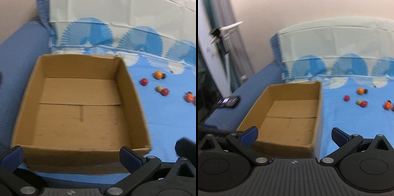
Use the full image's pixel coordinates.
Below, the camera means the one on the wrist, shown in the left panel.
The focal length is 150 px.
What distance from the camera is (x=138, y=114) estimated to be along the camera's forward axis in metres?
0.35

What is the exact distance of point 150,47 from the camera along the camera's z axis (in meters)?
0.77

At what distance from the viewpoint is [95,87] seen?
530mm

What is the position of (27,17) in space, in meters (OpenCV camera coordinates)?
(-0.445, -0.560, 0.805)

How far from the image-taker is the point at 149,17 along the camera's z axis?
674 mm

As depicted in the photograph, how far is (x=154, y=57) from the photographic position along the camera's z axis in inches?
30.90

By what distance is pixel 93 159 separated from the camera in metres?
0.28

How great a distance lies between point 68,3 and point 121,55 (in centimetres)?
38.3

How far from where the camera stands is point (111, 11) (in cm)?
65.5

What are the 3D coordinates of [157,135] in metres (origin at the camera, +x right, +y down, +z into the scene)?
(0.202, 0.118, 0.449)

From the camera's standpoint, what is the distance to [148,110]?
52.2 cm

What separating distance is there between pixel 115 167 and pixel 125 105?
19.7 centimetres

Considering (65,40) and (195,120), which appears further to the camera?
(65,40)

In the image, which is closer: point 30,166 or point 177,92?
point 30,166

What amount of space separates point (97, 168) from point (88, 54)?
0.36 m

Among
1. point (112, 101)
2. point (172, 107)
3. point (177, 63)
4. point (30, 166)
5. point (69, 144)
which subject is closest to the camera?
point (30, 166)

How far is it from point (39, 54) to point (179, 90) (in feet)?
2.07
